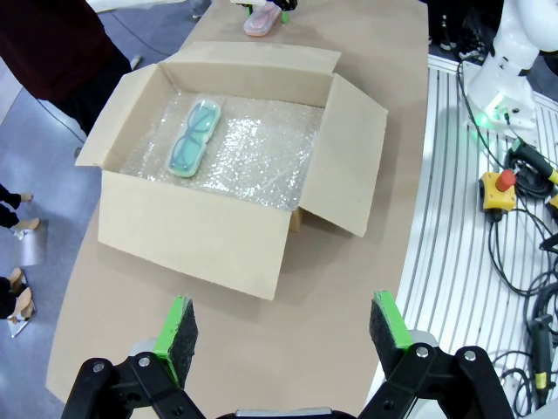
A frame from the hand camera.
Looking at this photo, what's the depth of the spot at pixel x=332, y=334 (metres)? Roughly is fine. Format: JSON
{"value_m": 0.46}
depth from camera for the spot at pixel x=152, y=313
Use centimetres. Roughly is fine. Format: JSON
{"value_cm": 50}
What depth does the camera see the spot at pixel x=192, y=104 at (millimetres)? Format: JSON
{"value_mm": 619}
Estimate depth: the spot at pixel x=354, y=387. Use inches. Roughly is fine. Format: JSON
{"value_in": 17}
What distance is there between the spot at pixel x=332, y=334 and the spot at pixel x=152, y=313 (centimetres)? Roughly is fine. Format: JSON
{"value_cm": 31}
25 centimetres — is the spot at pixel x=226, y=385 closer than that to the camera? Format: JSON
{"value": false}
